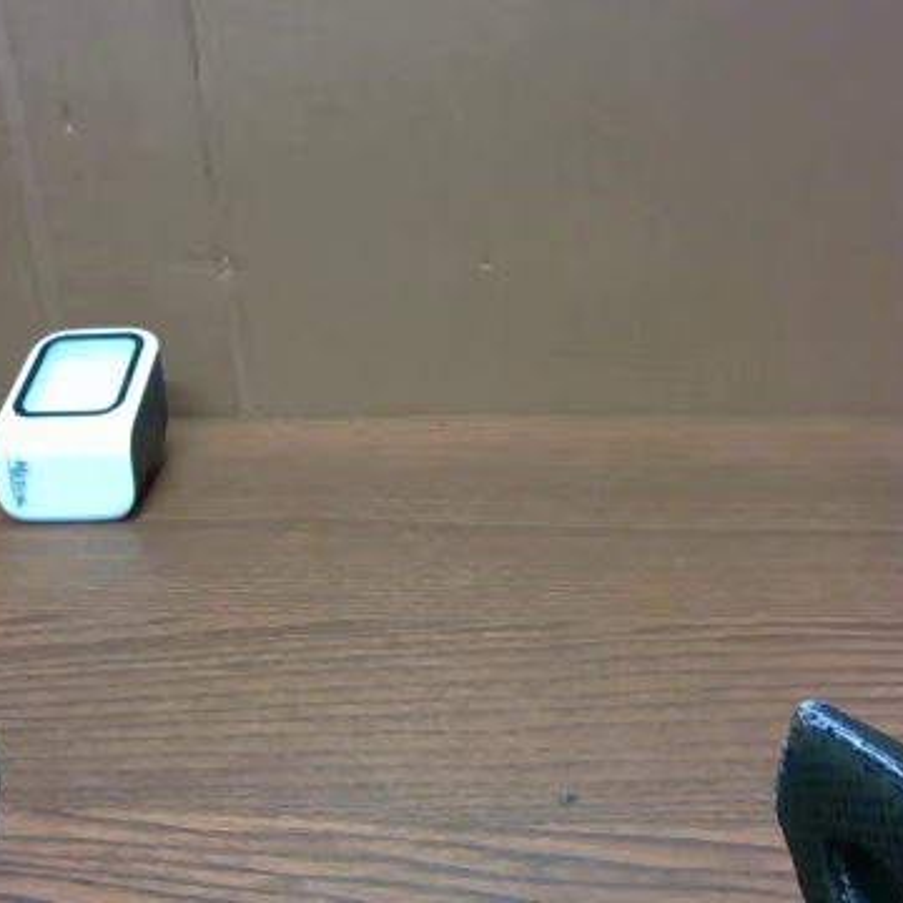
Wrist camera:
The fingertips would draw even with the small box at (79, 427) after a forward move of 38 cm.
Relative to the jaws, the side-to-side position of the small box is 19 cm left.
